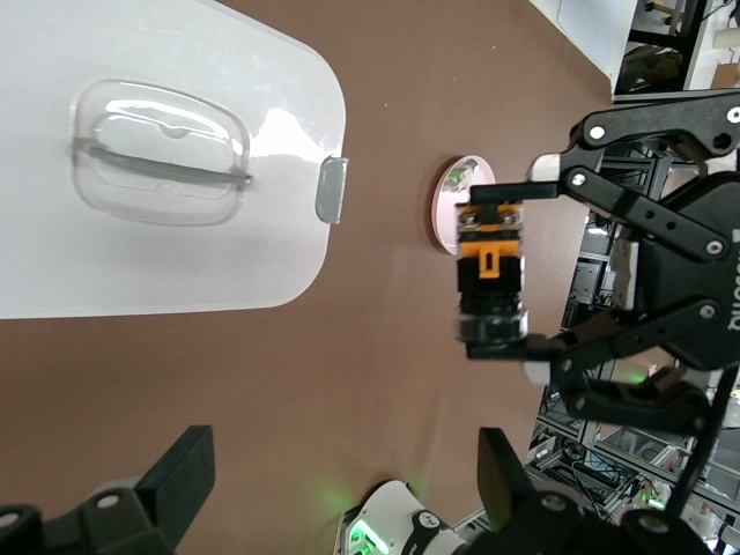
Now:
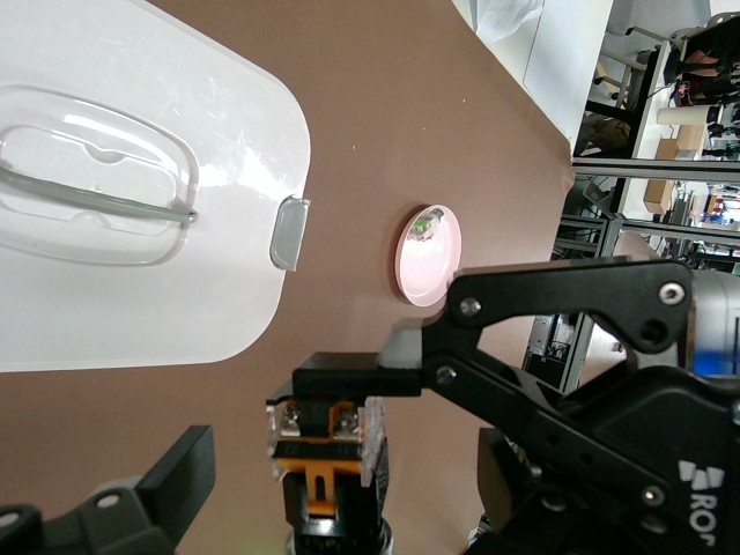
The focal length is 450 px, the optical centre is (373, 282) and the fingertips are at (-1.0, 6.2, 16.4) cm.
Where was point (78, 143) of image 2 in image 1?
[153, 124]
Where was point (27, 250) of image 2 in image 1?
[121, 215]
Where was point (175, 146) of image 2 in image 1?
[229, 119]
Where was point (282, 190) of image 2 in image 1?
[322, 151]
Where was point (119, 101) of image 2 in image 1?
[182, 83]
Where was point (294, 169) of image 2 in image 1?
[331, 130]
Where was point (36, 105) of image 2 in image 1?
[119, 95]
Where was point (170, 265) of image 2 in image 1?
[232, 223]
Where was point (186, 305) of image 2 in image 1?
[249, 257]
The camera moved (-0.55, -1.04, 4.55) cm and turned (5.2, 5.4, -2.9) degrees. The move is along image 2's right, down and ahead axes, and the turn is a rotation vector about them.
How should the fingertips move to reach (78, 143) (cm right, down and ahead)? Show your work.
Same point in image 1: (153, 124)
Lens distortion: small
With the camera's turn undone = (153, 124) rotated by (-5.2, -5.4, 2.9) degrees = (113, 150)
Parallax in x = 113 - 78 = 35 px
Pixels from centre = 113 - 373 = -260 px
Depth = (focal length · move right - pixels from centre · move ahead) / parallax = (450 · (-0.55) - (-260) · 4.55) / 35 = (-247.5 - (-1183)) / 35 = 935.5 / 35 = 26.7 cm
Right of the camera ≈ -17.8 cm
Down from the camera ≈ -8.3 cm
Offset = (right, down, depth) - fingertips = (-17.8, -8.3, 26.7) - (-1.0, 6.2, 16.4) = (-16.8, -14.5, 10.3) cm
Between the fingers? no
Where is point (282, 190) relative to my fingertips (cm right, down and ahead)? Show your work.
Same point in image 1: (322, 151)
Lens distortion: small
With the camera's turn undone = (322, 151) rotated by (-5.2, -5.4, 2.9) degrees = (286, 189)
Parallax in x = 286 - 282 = 4 px, too small to triangulate
Estimated depth ≈ 37.2 cm
Right of the camera = (x - centre x) · depth / focal length = (282 - 373) · 37.2 / 450 = -7.5 cm
Down from the camera = (y - centre y) · depth / focal length = (190 - 282) · 37.2 / 450 = -7.6 cm
Offset = (right, down, depth) - fingertips = (-7.5, -7.6, 37.2) - (-1.0, 6.2, 16.4) = (-6.5, -13.8, 20.8) cm
Between the fingers? no
